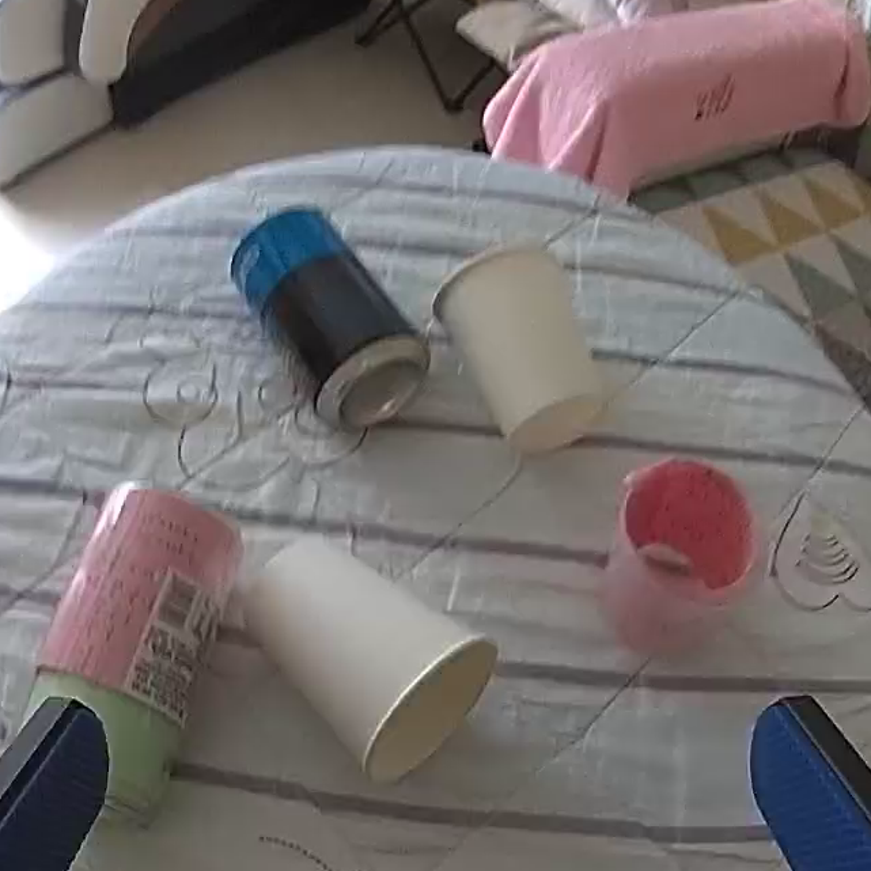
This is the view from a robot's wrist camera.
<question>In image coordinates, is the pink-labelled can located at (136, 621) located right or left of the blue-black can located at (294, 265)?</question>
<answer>Left</answer>
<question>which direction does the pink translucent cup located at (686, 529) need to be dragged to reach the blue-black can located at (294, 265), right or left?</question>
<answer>Left</answer>
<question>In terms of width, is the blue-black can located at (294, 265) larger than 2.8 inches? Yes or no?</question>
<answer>No</answer>
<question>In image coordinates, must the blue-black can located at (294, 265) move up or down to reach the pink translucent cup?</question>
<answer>Down</answer>
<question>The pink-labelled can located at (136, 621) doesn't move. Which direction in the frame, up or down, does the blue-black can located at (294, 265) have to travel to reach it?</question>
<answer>Down</answer>
